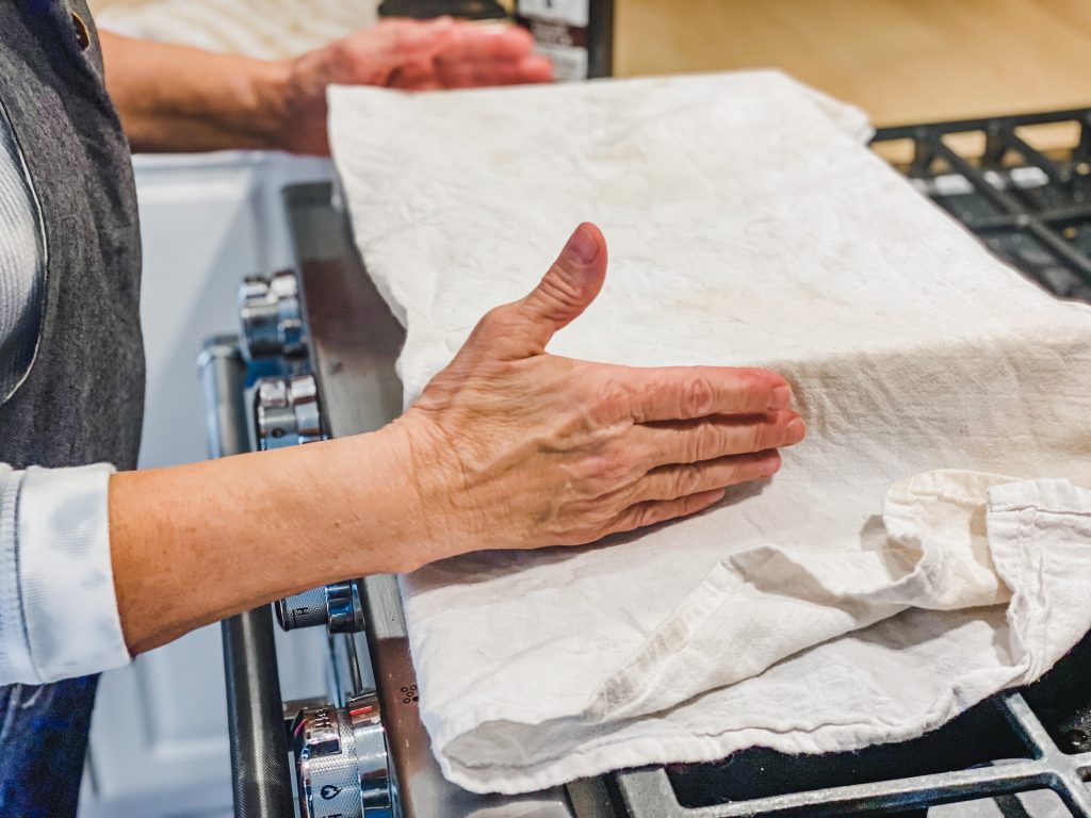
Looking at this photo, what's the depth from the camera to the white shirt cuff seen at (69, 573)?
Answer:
about 75.1 cm
